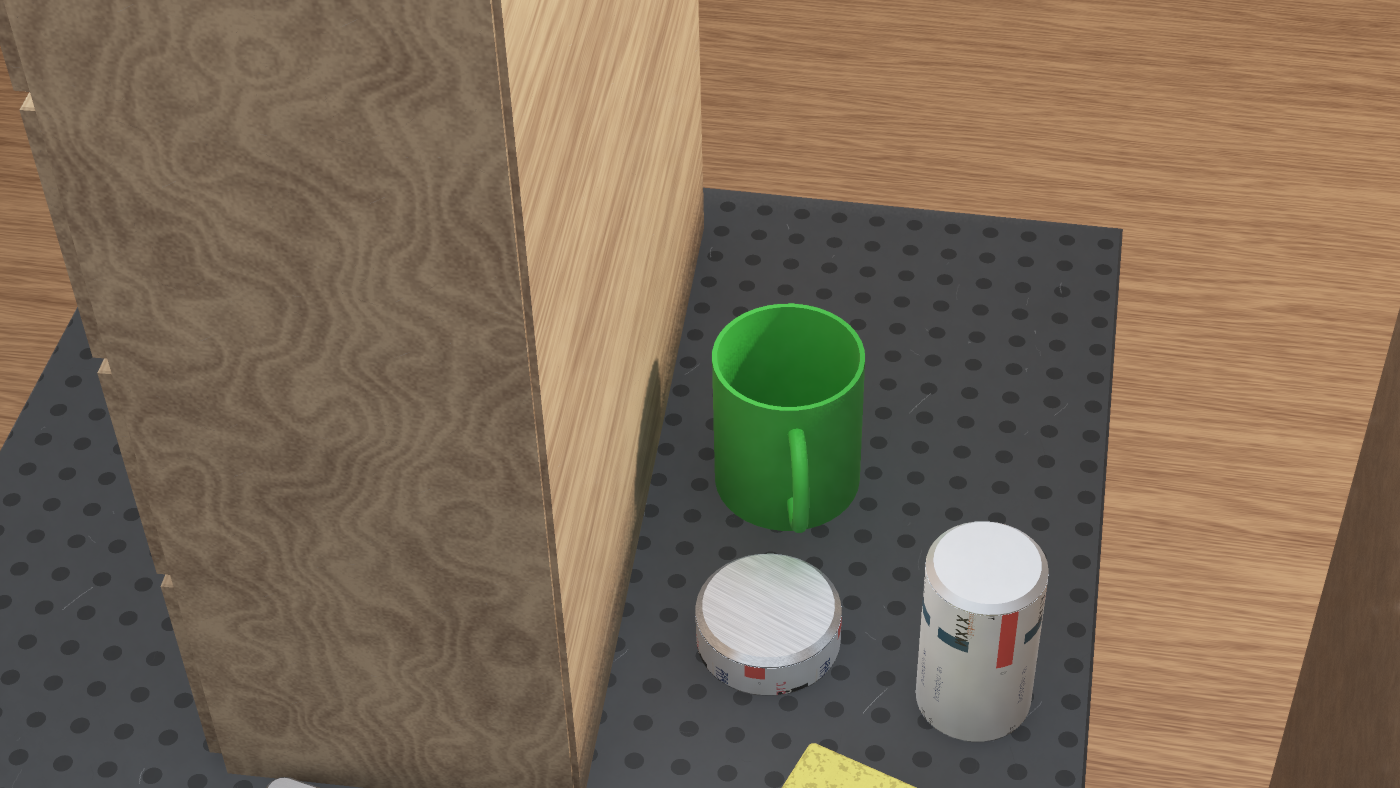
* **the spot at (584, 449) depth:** 1.16 metres
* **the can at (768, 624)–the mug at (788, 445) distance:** 0.11 metres
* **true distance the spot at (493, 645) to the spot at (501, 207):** 0.30 metres
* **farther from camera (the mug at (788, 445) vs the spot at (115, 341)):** the mug at (788, 445)
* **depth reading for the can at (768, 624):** 1.30 metres
